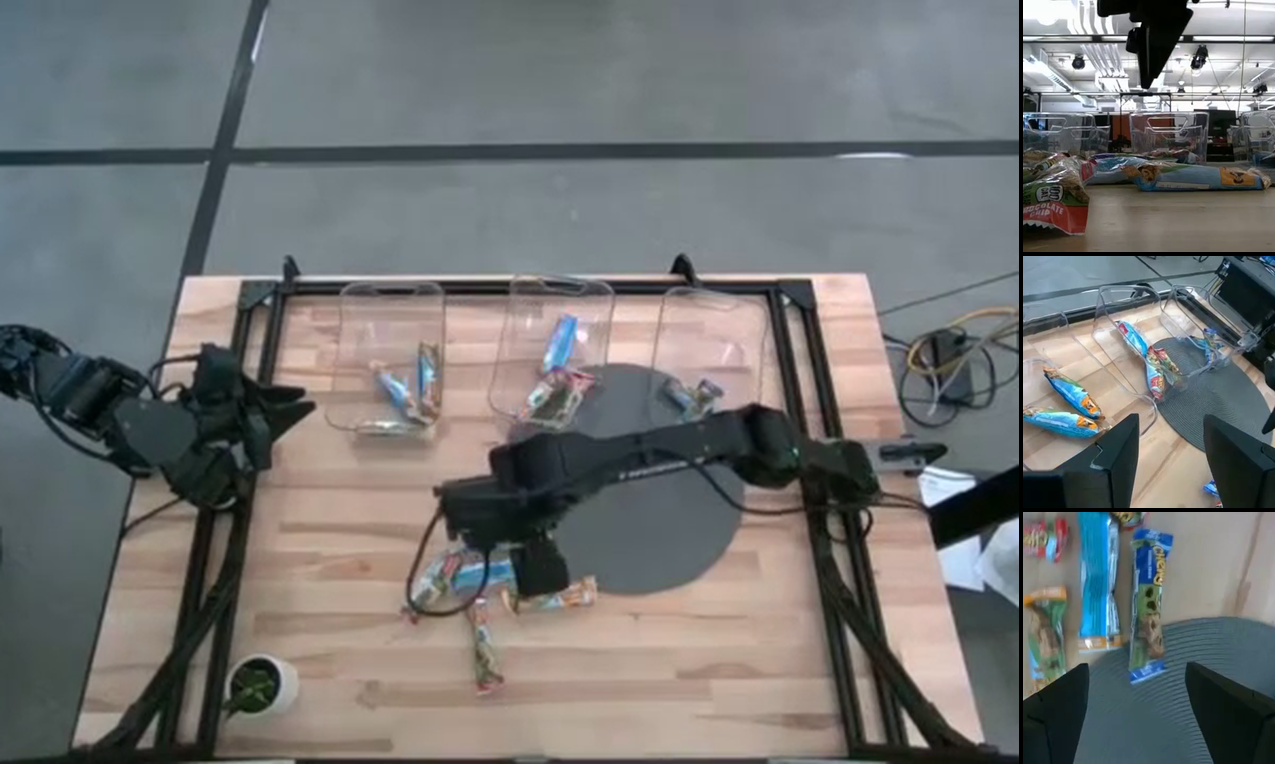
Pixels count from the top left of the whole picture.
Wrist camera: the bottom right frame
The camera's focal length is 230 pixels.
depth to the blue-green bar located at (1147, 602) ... 19.1 centimeters
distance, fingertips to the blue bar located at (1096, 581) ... 11.2 centimeters
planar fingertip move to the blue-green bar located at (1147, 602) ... right 1.2 centimeters, up 1.5 centimeters
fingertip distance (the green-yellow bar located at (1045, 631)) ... 12.3 centimeters
